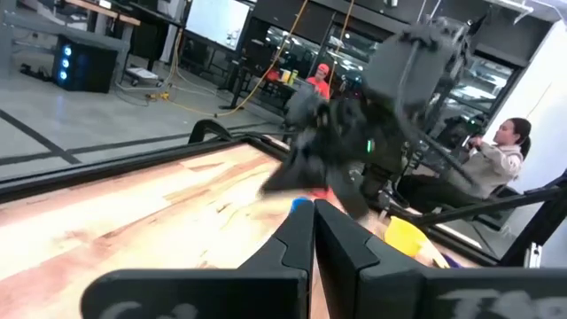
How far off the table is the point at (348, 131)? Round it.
It's 21 centimetres up.
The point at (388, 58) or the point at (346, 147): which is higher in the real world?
The point at (388, 58) is higher.
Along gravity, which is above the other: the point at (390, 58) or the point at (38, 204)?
The point at (390, 58) is higher.
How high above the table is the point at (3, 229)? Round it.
Its height is 0 centimetres.
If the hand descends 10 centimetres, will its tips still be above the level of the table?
Yes
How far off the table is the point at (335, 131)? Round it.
It's 20 centimetres up.
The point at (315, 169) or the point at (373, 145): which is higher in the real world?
The point at (373, 145) is higher.
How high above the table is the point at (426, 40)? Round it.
It's 30 centimetres up.
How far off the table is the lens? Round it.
It's 25 centimetres up.
